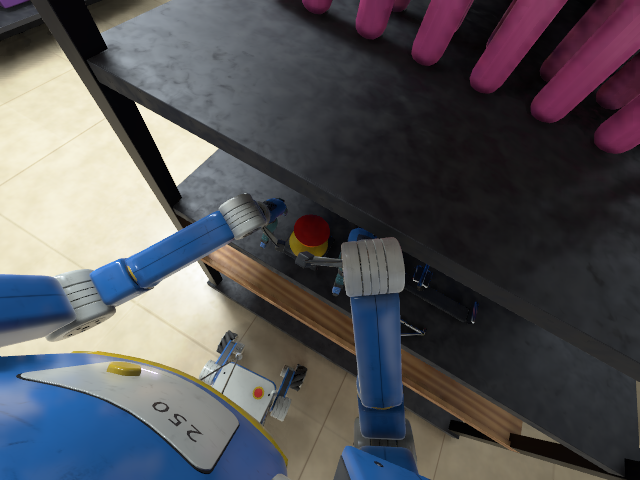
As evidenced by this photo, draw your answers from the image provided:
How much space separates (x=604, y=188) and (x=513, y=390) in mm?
574

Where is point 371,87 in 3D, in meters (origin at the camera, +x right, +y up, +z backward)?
(0.103, 0.306, -0.549)

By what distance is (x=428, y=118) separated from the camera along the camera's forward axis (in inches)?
20.95

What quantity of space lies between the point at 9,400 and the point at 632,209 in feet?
2.75

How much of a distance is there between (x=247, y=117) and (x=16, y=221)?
6.696 feet

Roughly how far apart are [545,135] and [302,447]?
155.6cm

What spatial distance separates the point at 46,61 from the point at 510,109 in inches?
130.87

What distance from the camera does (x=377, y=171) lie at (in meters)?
0.45

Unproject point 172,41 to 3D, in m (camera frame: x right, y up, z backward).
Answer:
(-0.280, 0.376, -0.520)

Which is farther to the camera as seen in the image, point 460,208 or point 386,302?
point 460,208

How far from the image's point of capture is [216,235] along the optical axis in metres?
0.50

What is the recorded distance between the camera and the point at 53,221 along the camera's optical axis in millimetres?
1655

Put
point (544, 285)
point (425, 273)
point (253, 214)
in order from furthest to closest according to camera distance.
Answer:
1. point (425, 273)
2. point (253, 214)
3. point (544, 285)

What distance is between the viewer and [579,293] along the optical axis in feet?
1.31

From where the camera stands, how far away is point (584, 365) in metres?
0.83

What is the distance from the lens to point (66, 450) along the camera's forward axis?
134 mm

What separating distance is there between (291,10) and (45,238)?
189.2cm

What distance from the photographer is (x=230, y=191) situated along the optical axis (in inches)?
36.15

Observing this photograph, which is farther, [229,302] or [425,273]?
[229,302]

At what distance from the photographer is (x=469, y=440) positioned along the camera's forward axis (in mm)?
1465

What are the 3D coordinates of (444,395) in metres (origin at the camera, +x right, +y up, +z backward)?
(0.503, -0.628, -1.107)

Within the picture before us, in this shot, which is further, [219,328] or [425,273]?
[219,328]

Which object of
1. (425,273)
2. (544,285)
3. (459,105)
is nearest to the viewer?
(544,285)
